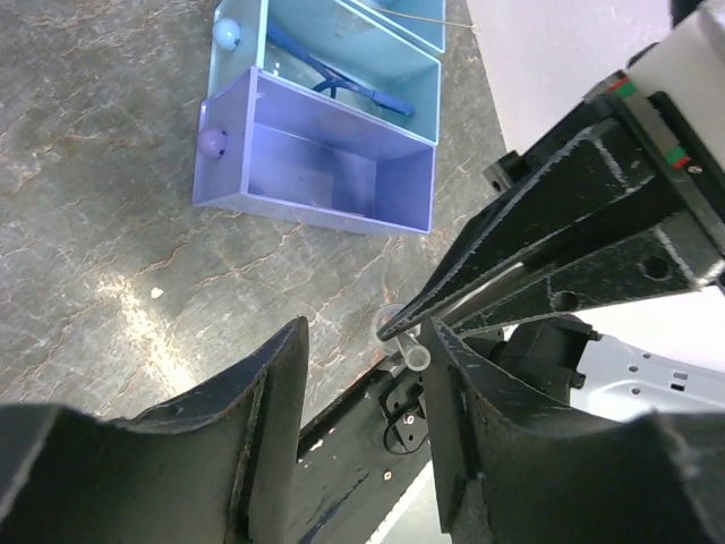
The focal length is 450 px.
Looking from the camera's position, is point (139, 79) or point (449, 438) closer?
point (449, 438)

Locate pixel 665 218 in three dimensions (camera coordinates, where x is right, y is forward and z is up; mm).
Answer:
(86, 127, 16)

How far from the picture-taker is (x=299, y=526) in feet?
1.151

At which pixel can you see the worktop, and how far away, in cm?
[102, 261], 26.6 cm

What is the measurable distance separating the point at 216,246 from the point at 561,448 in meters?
0.300

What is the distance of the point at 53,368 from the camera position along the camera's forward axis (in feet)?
0.814

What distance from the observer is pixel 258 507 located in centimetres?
8.5

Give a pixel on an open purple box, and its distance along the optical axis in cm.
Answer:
[312,170], 36.4 cm

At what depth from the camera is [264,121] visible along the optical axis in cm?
33.0

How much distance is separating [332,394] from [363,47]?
28.6 cm

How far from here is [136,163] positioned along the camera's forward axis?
28.0 centimetres

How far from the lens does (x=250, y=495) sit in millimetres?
80

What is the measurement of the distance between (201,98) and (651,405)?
387mm

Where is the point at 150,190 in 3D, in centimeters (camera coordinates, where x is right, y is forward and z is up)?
(-14.1, 28.5, 5.3)

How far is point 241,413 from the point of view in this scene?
7.6 centimetres

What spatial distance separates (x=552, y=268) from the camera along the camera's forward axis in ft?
0.505

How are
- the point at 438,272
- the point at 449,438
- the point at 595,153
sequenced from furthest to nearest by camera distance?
the point at 438,272 > the point at 595,153 > the point at 449,438

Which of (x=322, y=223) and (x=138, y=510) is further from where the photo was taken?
(x=322, y=223)

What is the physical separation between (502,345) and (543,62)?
36.3 cm
